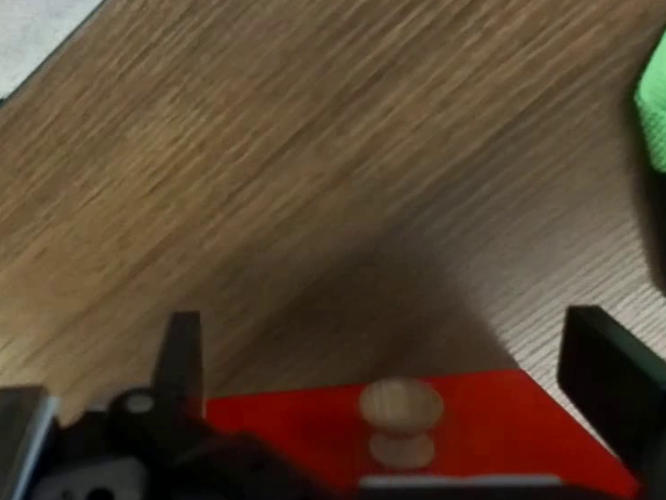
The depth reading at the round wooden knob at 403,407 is 20.8 cm.
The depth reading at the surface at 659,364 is 13.5 cm.
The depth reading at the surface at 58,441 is 10.6 cm.
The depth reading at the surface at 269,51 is 19.9 cm.
